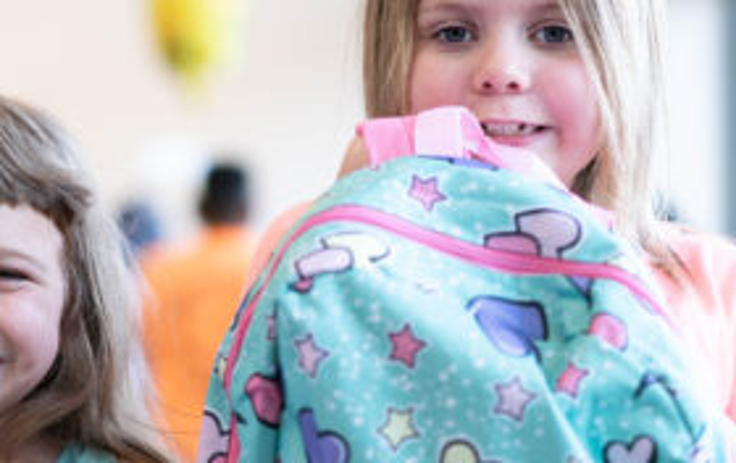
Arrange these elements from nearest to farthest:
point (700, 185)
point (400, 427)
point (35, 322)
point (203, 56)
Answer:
1. point (400, 427)
2. point (35, 322)
3. point (203, 56)
4. point (700, 185)

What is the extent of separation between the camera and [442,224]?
1211 mm

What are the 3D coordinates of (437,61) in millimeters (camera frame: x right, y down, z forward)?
(45, -111, 1393)

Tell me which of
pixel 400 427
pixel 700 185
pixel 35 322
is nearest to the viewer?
pixel 400 427

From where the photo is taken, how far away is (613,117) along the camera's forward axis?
1.40 metres

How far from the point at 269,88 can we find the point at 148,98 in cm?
51

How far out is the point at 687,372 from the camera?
1.16 meters

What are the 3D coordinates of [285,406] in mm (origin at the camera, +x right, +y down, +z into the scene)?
(-46, 98, 1178)

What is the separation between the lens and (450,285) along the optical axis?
1178 mm

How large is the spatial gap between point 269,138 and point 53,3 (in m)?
1.05

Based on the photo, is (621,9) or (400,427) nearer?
(400,427)

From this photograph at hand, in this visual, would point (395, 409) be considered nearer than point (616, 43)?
Yes

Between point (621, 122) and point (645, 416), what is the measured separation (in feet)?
1.03

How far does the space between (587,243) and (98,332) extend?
1.29 ft

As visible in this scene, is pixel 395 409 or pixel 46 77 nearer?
pixel 395 409

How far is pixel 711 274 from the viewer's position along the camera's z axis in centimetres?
145

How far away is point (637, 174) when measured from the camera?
4.66ft

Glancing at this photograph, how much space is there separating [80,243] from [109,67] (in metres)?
7.33

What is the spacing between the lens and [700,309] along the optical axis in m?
1.43

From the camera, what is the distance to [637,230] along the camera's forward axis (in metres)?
1.43

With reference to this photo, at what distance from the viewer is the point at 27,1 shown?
28.4ft

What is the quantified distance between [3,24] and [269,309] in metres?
7.66

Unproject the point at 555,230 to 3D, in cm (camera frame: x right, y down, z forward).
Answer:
(11, 0, 119)
